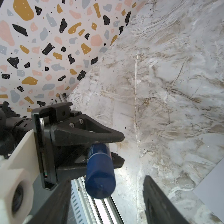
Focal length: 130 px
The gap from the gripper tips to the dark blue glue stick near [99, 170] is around 11mm.
